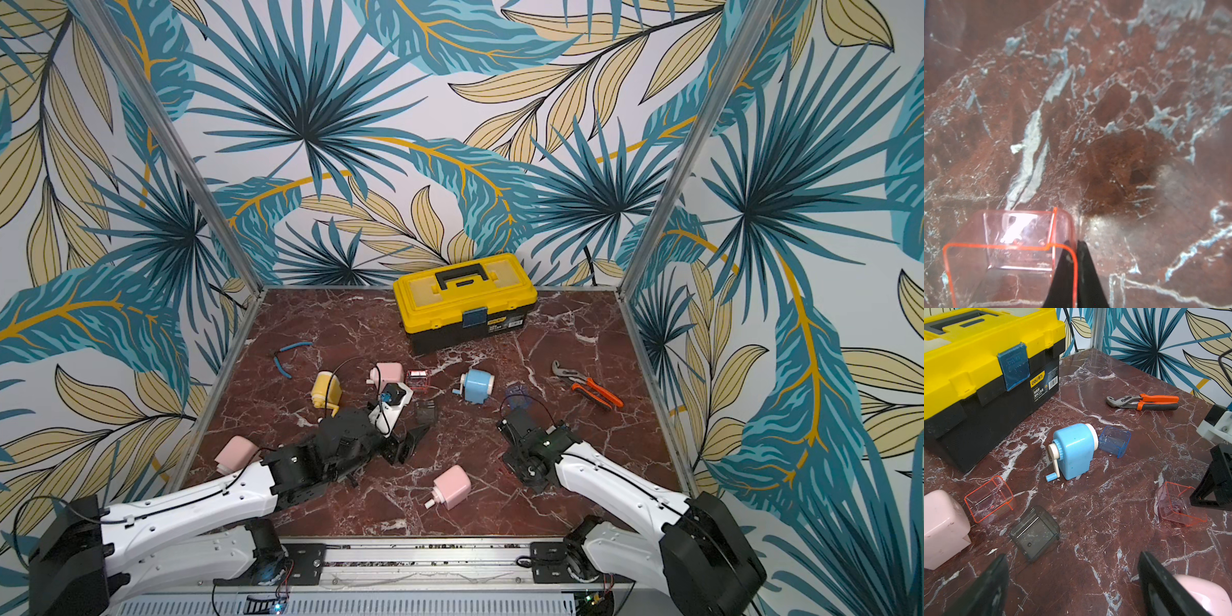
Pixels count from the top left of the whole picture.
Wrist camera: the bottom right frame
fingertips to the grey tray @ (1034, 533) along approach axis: 12.9cm
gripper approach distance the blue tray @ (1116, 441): 30.4cm
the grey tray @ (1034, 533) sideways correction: left 6.1cm
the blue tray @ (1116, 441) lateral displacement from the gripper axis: right 9.6cm
